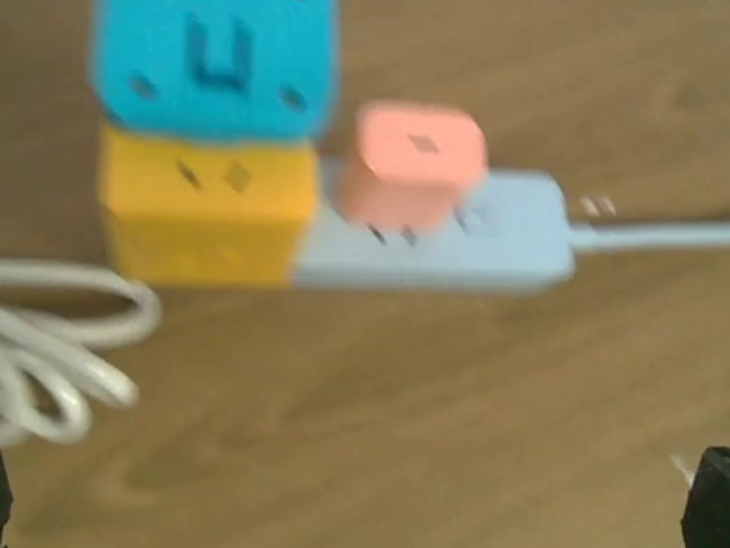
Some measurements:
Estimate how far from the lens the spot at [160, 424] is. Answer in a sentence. It's roughly 10.2 inches from the lens.
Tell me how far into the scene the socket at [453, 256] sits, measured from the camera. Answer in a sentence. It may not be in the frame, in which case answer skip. The socket at [453, 256] sits about 11.0 inches away.
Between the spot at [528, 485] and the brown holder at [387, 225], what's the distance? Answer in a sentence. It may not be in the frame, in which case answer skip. skip
